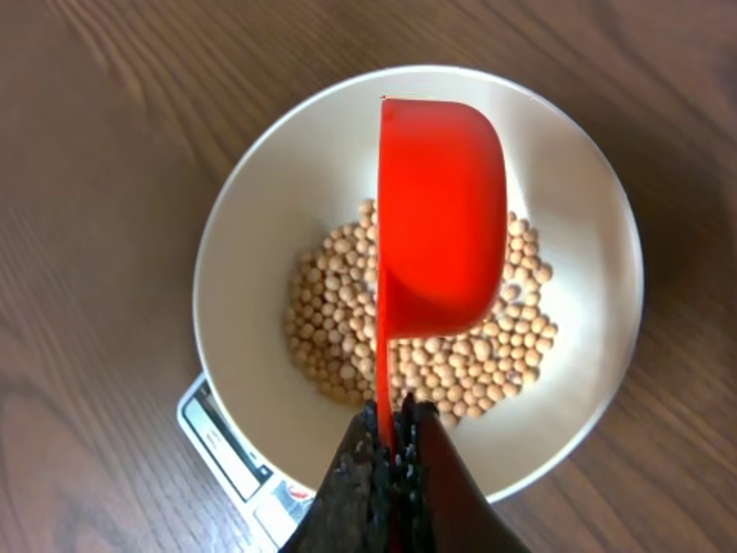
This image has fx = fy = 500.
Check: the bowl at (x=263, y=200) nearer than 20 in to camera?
Yes

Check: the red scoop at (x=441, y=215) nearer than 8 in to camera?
Yes

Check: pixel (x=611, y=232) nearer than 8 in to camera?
Yes

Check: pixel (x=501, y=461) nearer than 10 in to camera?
Yes

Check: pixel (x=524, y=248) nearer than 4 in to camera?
No

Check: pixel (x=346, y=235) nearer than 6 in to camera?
No

